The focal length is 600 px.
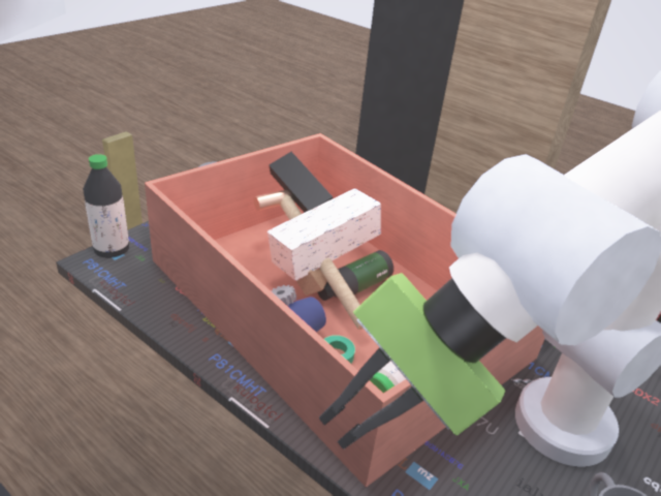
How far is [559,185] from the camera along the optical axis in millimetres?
455

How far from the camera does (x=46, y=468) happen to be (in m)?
1.78

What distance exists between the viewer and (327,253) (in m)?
1.03

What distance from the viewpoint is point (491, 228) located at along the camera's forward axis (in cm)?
46.2

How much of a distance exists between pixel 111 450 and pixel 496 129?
1.69m

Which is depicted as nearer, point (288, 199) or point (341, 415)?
point (341, 415)

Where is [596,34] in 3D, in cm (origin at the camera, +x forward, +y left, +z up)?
(191.9, -85.5, 68.6)

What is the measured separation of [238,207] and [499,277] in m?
0.82

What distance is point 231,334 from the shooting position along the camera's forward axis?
3.170 ft

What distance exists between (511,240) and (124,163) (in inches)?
85.12

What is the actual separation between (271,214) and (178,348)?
0.41m

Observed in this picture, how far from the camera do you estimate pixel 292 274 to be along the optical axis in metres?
1.00

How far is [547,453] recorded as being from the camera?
2.774 ft

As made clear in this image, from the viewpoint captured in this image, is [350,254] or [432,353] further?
[350,254]

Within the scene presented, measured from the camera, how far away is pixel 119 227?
43.84 inches

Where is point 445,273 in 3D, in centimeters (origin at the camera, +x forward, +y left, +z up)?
(110.4, -21.3, -4.7)

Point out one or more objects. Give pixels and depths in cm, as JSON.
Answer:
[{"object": "bottle", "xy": [105, 210], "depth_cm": 107.7}, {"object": "box", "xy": [324, 233], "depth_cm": 100.3}, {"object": "block", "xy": [298, 182], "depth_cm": 110.8}]

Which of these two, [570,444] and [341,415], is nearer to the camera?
[341,415]
